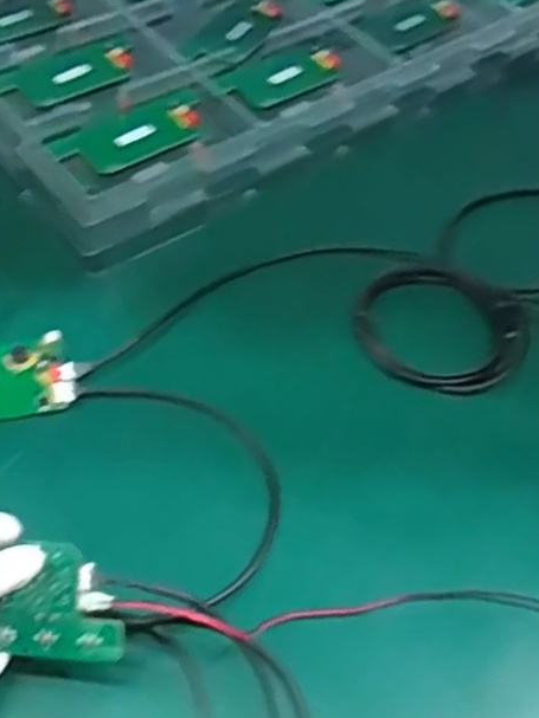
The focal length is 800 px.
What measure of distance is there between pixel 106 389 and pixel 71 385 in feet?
0.073

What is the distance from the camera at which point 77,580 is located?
388mm

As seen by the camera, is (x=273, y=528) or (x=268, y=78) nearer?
(x=273, y=528)

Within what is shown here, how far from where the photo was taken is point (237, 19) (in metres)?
0.739

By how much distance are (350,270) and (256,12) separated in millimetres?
304

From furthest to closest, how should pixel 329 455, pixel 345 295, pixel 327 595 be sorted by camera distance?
pixel 345 295, pixel 329 455, pixel 327 595

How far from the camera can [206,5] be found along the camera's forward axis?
764mm

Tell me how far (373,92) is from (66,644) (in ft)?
1.640

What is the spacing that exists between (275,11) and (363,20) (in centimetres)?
8.3

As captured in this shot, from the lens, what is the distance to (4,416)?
0.502m

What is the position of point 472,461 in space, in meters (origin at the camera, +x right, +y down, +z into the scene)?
(0.127, 0.065, 0.512)

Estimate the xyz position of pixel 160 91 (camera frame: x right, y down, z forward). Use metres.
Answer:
(-0.093, -0.228, 0.674)

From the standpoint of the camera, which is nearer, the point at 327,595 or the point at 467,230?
the point at 327,595

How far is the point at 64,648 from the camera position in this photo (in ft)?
1.274

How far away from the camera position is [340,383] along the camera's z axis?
54.5 centimetres

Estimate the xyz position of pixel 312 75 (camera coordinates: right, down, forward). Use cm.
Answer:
(3.8, -25.1, 70.6)

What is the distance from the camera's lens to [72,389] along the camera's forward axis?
20.19 inches

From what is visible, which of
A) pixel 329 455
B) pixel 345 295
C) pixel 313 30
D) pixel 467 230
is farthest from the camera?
pixel 313 30

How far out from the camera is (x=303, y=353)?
0.554 metres

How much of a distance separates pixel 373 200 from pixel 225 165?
21.2 centimetres

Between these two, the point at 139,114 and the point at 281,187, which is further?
the point at 281,187

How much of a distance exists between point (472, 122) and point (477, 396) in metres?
0.375

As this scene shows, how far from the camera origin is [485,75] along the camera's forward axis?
2.453 feet
